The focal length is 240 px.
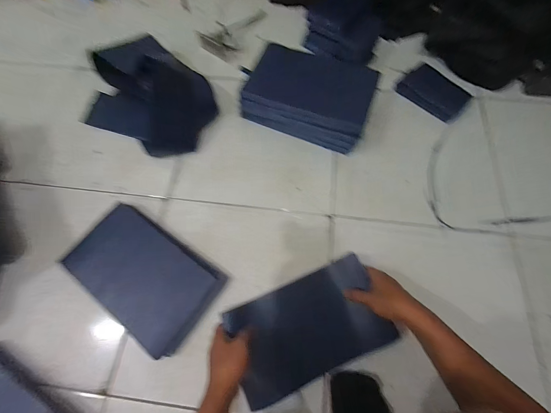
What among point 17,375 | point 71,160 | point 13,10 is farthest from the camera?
point 13,10

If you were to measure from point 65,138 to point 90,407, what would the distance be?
61.8cm

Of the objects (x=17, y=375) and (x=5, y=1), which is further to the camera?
(x=5, y=1)

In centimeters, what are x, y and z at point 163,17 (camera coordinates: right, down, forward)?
(-37.6, -63.3, 81.3)

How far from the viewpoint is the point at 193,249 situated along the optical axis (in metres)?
0.526

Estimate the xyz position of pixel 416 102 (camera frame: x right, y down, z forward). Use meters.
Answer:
(0.393, -0.292, 0.677)

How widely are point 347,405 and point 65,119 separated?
39.37 inches

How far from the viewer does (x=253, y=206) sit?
591 millimetres

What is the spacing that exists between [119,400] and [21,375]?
18.3cm

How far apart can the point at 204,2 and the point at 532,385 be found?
132.0cm

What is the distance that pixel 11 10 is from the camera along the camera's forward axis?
0.831m

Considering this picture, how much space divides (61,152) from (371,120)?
82.7cm

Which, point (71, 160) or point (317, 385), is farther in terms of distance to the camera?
point (71, 160)

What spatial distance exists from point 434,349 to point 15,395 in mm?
713

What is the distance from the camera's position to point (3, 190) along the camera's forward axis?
22.01 inches

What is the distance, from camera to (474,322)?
19.15 inches

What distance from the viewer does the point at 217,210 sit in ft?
1.901

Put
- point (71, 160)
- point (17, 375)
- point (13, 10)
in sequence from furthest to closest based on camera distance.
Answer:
point (13, 10) > point (71, 160) > point (17, 375)

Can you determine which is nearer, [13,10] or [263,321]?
[263,321]

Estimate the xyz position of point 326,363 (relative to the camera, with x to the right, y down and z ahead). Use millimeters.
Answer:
(96, 296, 456)

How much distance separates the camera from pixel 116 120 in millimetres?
717

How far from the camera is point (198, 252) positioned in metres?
0.525

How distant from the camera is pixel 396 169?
0.623 m
